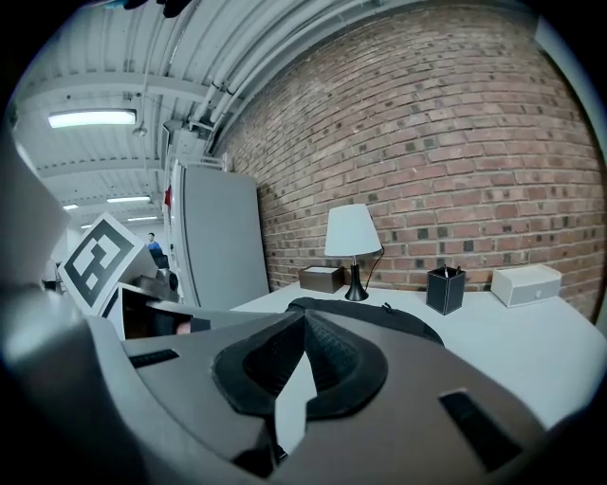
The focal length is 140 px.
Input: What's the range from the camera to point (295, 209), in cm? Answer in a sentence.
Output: The estimated depth of point (295, 209) from the camera is 87 centimeters.
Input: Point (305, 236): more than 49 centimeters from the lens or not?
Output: yes
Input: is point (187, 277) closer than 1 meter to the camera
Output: yes
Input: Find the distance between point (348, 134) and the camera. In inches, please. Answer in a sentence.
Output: Seen from the camera, point (348, 134) lies at a depth of 23 inches.
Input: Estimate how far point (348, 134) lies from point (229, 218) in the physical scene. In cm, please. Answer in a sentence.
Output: The segment joining point (229, 218) and point (348, 134) has a length of 83 centimeters.
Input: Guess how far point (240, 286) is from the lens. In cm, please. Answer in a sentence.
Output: Point (240, 286) has a depth from the camera of 87 centimeters.
